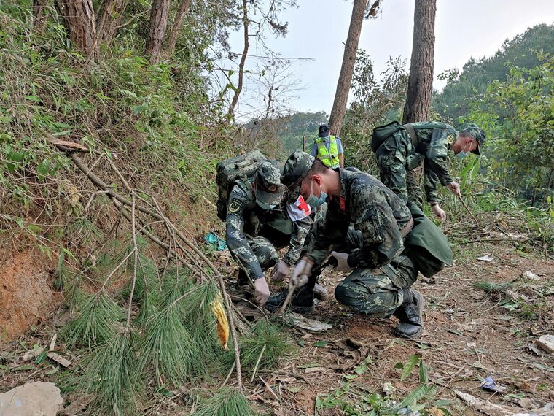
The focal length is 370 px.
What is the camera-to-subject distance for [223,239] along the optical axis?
463 cm

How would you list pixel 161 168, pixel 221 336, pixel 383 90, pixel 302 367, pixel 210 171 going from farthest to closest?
pixel 383 90 → pixel 210 171 → pixel 161 168 → pixel 302 367 → pixel 221 336

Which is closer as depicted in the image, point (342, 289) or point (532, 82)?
point (342, 289)

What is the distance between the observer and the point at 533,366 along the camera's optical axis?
2183 millimetres

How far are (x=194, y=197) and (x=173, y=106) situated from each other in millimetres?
1082

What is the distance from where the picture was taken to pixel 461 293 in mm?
3416

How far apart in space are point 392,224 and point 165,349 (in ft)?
4.66

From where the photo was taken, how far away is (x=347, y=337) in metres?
2.44

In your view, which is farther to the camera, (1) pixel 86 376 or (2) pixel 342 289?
(2) pixel 342 289

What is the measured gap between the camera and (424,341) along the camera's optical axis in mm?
2474

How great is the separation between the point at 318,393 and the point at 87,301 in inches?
51.9

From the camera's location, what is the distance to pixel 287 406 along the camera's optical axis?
1.78m

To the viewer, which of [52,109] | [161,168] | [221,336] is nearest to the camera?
[221,336]

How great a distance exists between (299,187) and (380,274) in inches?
30.6

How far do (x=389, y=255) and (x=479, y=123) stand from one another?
819cm

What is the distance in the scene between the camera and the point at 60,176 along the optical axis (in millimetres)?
2572

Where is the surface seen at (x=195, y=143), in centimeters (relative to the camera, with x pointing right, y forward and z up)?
(-101, 465, 80)

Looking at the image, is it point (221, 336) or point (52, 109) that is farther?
point (52, 109)

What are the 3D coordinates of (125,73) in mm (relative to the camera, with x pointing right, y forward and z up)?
(-1348, 3336, 1198)

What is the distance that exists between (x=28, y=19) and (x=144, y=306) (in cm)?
226

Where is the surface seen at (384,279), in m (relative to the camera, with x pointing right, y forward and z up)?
(0.70, 2.43, -0.46)

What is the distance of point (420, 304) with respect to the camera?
2593 millimetres

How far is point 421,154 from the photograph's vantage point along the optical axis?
3927 millimetres
